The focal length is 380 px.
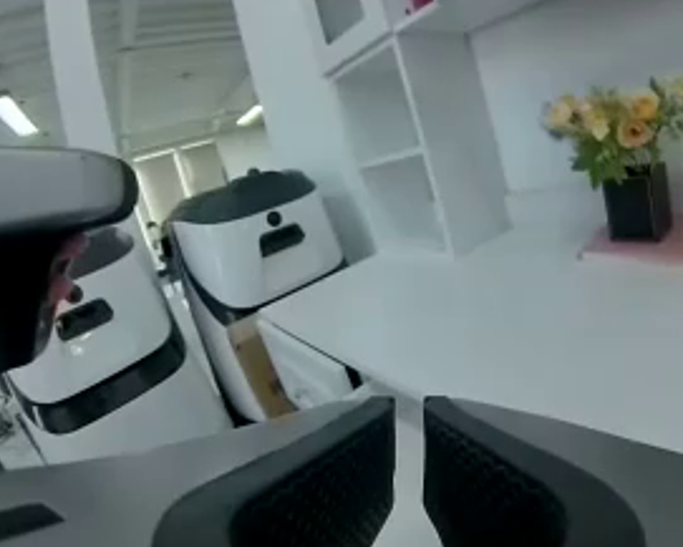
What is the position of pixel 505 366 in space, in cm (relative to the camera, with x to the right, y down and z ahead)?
(18.3, 11.2, 41.1)

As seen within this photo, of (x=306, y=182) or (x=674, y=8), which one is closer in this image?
(x=674, y=8)

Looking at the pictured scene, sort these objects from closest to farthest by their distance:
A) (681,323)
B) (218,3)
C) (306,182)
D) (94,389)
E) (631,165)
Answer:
(681,323)
(631,165)
(94,389)
(306,182)
(218,3)

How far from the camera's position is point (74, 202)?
0.404ft

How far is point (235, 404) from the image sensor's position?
1415 millimetres

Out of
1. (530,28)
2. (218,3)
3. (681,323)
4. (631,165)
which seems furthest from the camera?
(218,3)

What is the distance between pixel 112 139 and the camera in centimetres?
157.1

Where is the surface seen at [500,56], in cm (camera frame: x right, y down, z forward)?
(34.4, -48.3, 71.2)

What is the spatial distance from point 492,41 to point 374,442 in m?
0.892

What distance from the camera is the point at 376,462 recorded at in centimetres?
10.3

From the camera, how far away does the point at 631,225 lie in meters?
0.498

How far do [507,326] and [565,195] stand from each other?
0.416 m

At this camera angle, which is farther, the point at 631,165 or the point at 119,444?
the point at 119,444

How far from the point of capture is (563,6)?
0.542 m

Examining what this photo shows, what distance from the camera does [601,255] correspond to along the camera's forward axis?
529mm

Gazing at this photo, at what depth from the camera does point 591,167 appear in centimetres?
46.4

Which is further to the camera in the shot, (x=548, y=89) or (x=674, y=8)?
(x=548, y=89)

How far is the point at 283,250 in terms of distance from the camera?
128.5 centimetres

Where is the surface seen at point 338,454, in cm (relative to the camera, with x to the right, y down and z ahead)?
(-0.2, 4.3, 9.0)

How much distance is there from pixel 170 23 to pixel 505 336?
2.895 meters

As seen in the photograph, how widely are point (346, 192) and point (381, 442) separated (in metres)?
1.433

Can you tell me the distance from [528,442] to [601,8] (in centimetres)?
78.5

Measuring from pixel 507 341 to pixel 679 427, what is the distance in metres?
0.234
